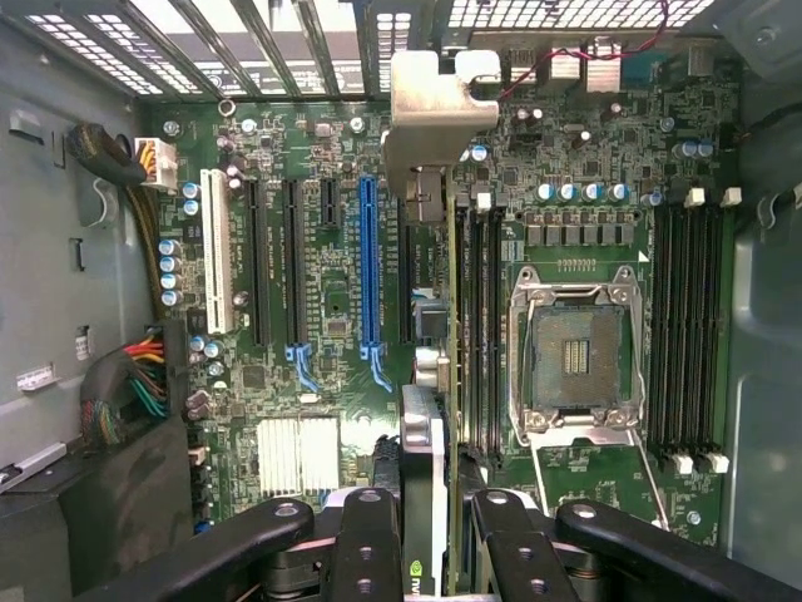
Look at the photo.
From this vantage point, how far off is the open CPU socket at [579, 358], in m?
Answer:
I'd say 0.280 m.
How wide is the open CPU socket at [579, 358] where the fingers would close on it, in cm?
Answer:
I'd estimate 7.5 cm.
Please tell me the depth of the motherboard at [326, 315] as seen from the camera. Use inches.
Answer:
I'd say 10.9 in.
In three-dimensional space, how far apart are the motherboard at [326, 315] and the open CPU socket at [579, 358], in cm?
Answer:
My estimate is 14.5 cm.
